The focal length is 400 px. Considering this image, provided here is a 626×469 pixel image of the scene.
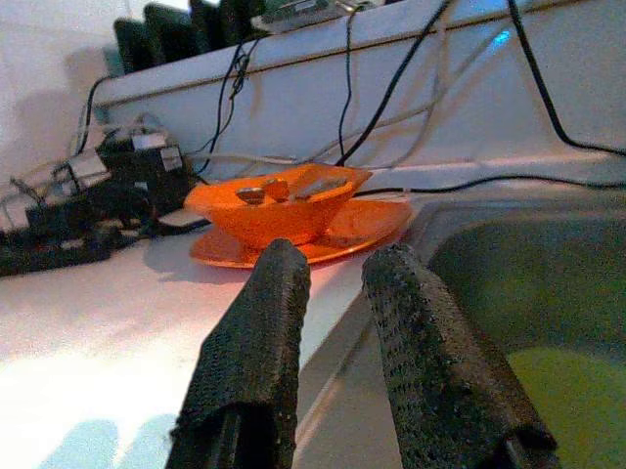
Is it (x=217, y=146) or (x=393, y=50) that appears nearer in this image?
(x=393, y=50)

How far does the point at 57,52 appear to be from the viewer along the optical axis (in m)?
0.69

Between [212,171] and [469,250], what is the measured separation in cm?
44.3

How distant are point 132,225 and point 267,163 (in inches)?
8.55

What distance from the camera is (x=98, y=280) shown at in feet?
1.26

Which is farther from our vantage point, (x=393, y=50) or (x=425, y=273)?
(x=393, y=50)

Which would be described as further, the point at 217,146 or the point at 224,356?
the point at 217,146

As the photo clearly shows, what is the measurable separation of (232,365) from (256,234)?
0.989 feet

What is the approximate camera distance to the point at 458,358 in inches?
2.46

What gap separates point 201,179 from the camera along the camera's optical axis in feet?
2.14

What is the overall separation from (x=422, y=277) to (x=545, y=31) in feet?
1.44

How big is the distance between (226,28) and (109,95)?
25.8cm

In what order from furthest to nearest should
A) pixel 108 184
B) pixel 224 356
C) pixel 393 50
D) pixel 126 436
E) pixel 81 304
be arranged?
pixel 108 184 > pixel 393 50 > pixel 81 304 > pixel 126 436 > pixel 224 356

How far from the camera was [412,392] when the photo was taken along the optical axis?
0.07m

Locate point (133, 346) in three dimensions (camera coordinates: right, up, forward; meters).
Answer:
(-0.118, -0.076, 0.254)

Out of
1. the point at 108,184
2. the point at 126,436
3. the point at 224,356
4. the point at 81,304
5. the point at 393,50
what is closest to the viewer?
the point at 224,356

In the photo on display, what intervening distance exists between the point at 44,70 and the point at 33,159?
0.16 m

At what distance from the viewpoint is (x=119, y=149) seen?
0.62 metres

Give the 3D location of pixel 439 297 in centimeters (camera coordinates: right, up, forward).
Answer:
(2.4, -1.3, 7.5)

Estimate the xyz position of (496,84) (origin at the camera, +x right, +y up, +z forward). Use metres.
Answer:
(0.202, 0.162, 0.438)

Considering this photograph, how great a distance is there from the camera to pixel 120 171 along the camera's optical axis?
61.0 centimetres

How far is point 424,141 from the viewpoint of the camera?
1.642ft

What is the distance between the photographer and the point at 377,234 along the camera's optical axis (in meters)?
0.37
